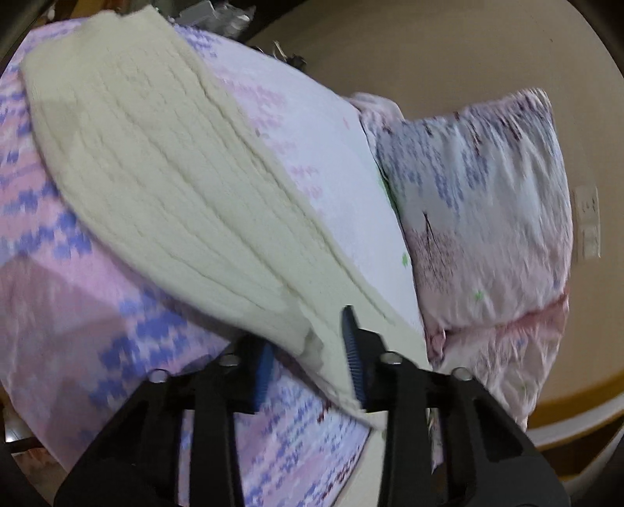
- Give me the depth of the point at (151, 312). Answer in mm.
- 76mm
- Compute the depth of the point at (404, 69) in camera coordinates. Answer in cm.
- 40.2cm
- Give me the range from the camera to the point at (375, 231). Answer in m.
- 0.272m
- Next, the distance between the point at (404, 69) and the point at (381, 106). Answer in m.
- 0.179m
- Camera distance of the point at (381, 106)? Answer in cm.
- 37.1cm
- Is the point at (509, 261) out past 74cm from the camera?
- No
